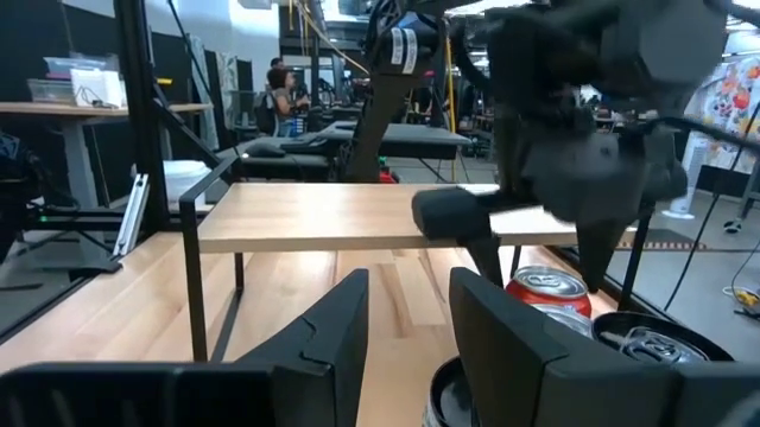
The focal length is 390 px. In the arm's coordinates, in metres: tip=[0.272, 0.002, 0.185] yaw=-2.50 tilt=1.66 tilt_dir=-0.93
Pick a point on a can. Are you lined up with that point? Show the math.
Can: pixel (542, 285)
Going straight down, the gripper lands: below the image
Error right in the image ≈ 0.123 m
Error up in the image ≈ 0.173 m
Image right, in the arm's axes = (cos(yaw), sin(yaw)) = (cos(-2.50), sin(-2.50)) = (-0.801, -0.598)
Image up, in the arm's axes = (-sin(yaw), cos(yaw)) = (0.598, -0.801)
Move = error right * image right + error up * image up = 0.123 * (-0.801, -0.598) + 0.173 * (0.598, -0.801) = (0.005, -0.212) m
Target = tip + move = (0.272, 0.002) + (0.005, -0.212) = (0.277, -0.210) m
Length of the move = sqrt(0.005^2 + (-0.212)^2) = 0.212 m
Lined up (within 0.02 m)? 0.212 >= 0.02, so no
